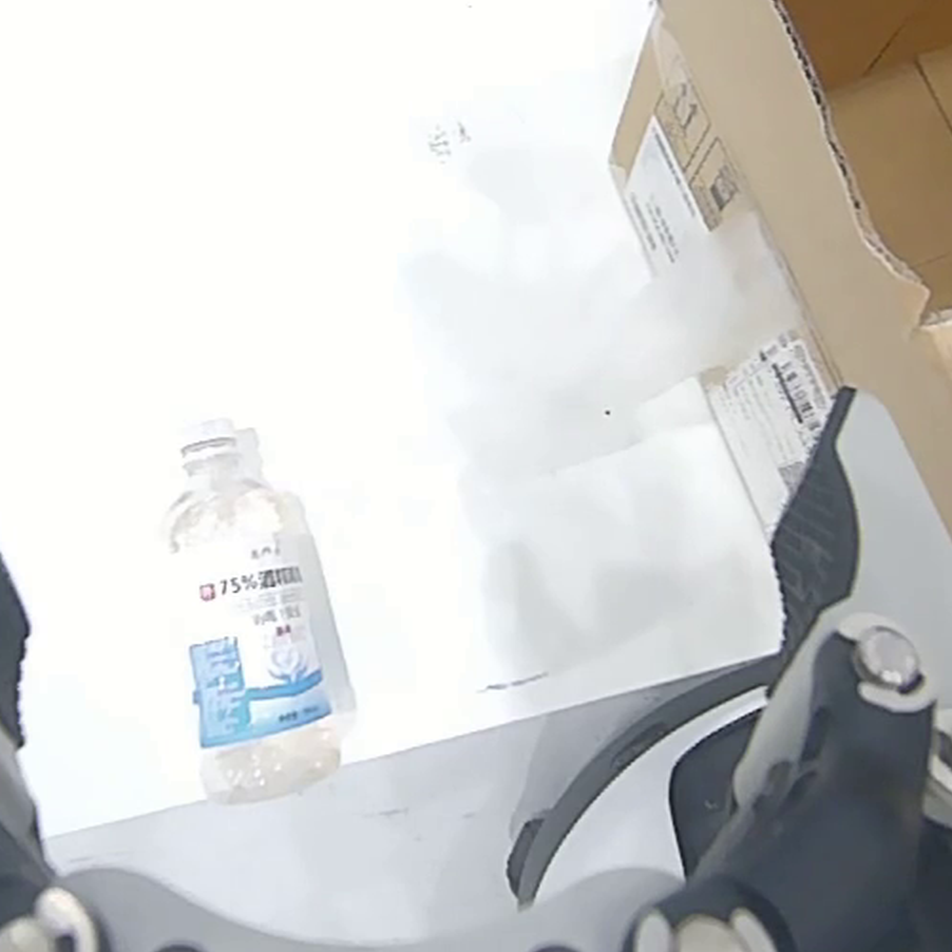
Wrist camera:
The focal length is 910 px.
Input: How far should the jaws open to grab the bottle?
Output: 69 millimeters.
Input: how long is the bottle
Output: 178 millimeters.
